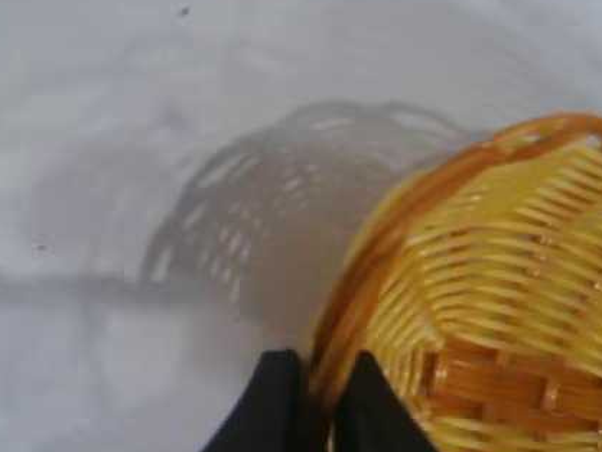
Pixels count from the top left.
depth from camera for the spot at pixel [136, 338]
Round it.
The scene depth at the spot at pixel [136, 338] is 0.17 m.
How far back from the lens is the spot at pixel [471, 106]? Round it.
The spot at pixel [471, 106] sits 0.22 m from the camera.
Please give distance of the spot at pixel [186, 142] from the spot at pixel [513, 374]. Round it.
A string stretched from the spot at pixel [186, 142] to the spot at pixel [513, 374] would measure 0.10 m.
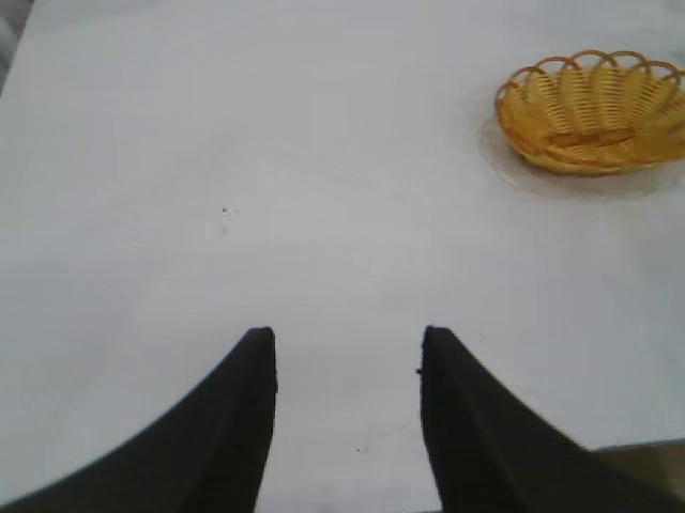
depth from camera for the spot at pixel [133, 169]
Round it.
The scene depth at the spot at pixel [133, 169] is 0.44 m.
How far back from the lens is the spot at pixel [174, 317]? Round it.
The spot at pixel [174, 317] sits 0.36 m from the camera.
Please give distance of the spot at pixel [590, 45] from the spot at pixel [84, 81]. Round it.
A string stretched from the spot at pixel [590, 45] to the spot at pixel [84, 81] would measure 0.47 m.
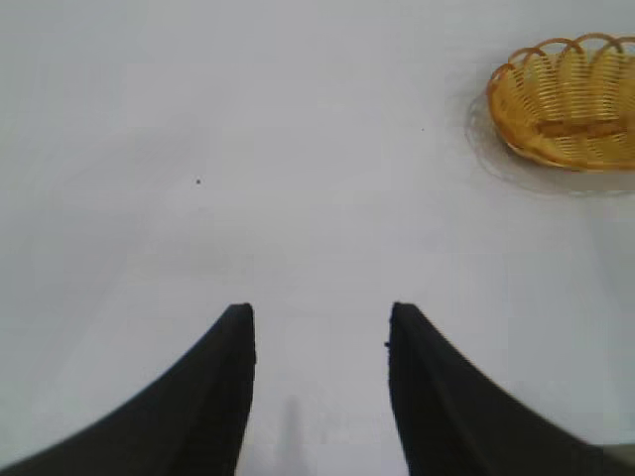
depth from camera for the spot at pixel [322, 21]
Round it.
The scene depth at the spot at pixel [322, 21] is 0.45 m.
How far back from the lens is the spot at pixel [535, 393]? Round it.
The spot at pixel [535, 393] sits 0.32 m from the camera.
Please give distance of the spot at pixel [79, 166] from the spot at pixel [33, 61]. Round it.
A string stretched from the spot at pixel [79, 166] to the spot at pixel [33, 61] would measure 0.12 m.
